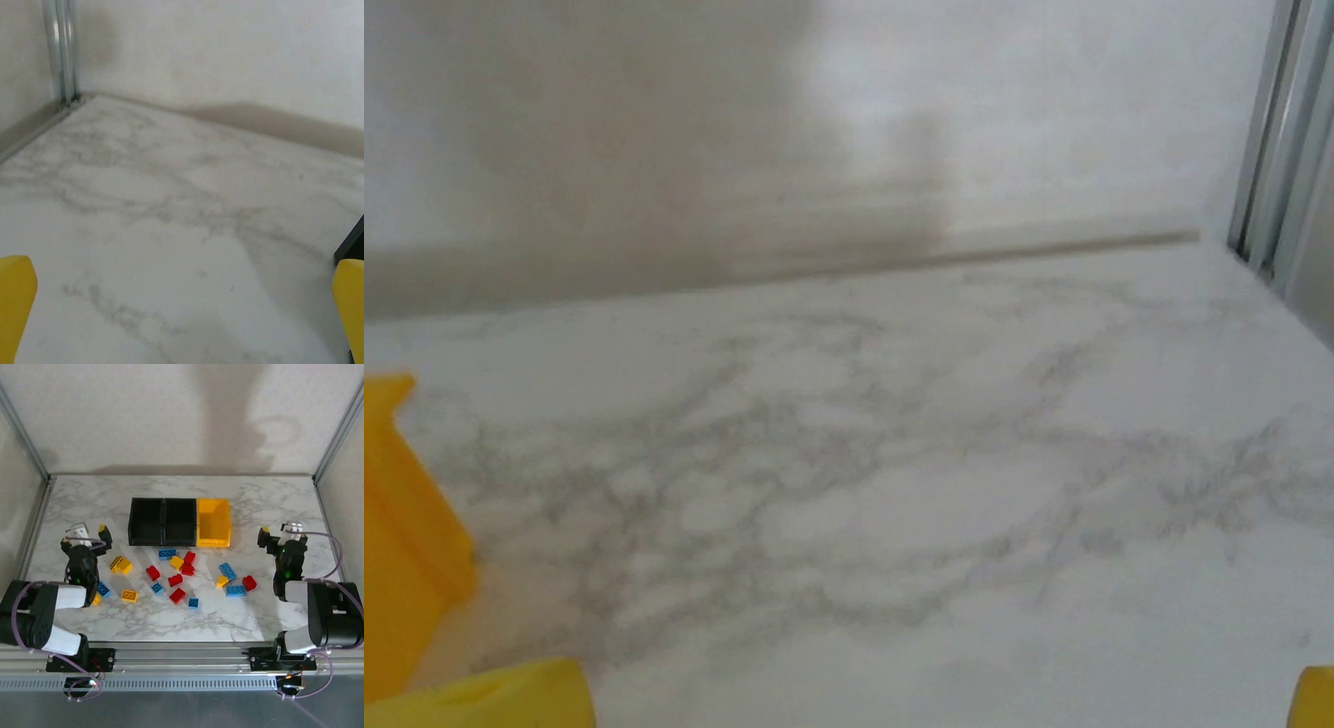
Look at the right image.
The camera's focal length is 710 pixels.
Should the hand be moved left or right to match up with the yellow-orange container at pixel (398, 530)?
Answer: That's left.
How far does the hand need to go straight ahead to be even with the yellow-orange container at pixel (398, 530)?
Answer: Around 119 mm to go.
